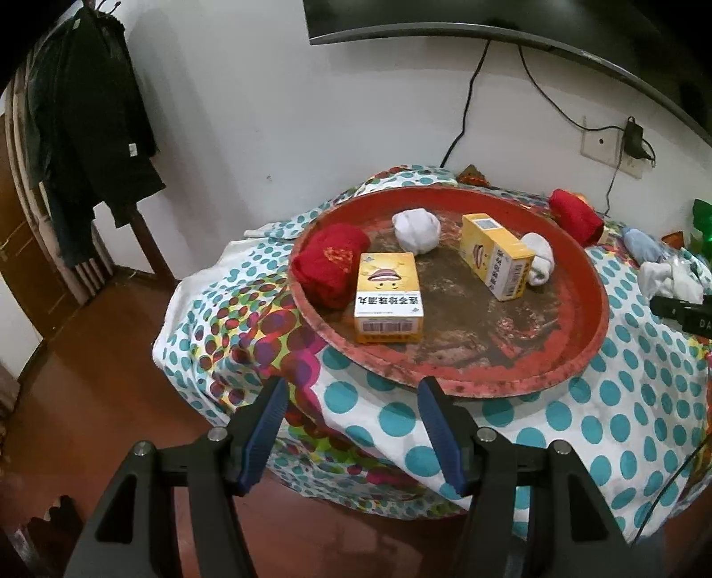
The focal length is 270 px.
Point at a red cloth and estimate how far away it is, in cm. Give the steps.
Position in the image: (325, 267)
Endpoints: (298, 254), (357, 272)
Size in pixels = sqrt((357 - 298)^2 + (272 - 254)^2) = 62 px
True size ≈ 5.4 cm
Depth = focal length * true size / size in pixels = 270 * 5.4 / 62 = 23.5 cm
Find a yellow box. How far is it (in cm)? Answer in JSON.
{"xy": [500, 259], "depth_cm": 21.6}
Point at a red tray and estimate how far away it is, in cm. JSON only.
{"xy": [483, 346], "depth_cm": 20.0}
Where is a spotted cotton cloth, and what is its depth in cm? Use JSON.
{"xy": [245, 318], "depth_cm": 40.3}
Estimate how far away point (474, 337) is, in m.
0.208
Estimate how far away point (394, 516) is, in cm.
44.3
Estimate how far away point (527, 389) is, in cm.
13.0
